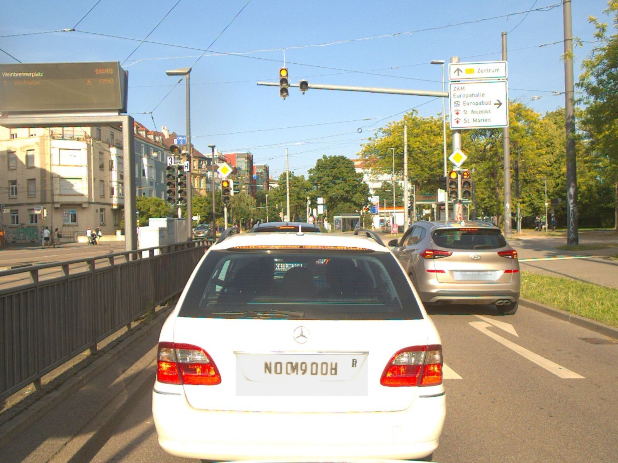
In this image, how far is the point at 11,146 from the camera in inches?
2959

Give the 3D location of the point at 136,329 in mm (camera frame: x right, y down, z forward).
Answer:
(-2170, 1173, 7837)

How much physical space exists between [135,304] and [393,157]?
5763 centimetres

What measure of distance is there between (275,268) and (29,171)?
7796cm

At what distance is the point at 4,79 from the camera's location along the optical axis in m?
8.31

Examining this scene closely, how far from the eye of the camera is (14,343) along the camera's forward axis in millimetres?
4431

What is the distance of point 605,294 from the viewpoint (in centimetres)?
1175

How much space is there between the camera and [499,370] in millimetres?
6858

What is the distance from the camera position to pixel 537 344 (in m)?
8.40

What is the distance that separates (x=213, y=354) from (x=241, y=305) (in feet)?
1.05

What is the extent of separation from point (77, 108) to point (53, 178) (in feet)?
230

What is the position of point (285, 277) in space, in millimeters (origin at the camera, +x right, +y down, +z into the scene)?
(-132, 249, 3529)

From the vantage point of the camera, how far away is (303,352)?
3256mm

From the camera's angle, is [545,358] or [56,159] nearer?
[545,358]

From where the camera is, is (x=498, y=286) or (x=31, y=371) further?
(x=498, y=286)

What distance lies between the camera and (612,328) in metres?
9.20

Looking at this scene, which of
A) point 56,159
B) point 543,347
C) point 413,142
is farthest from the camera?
point 56,159

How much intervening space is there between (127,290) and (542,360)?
506cm

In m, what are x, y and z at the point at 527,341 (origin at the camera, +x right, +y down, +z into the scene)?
(2.97, 1.43, 8.50)

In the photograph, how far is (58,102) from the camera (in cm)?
836

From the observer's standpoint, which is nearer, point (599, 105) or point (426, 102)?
point (426, 102)

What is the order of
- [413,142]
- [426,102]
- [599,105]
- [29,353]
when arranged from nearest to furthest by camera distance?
[29,353], [426,102], [599,105], [413,142]

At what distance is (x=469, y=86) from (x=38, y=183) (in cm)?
6559
